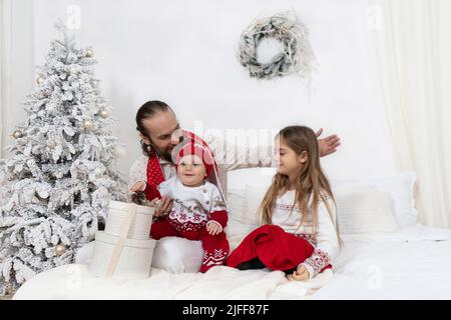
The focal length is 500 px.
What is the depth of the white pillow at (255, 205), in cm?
250.0
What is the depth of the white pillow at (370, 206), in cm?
239.1
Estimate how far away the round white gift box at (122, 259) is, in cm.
165.0
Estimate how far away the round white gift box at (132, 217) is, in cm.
170.2
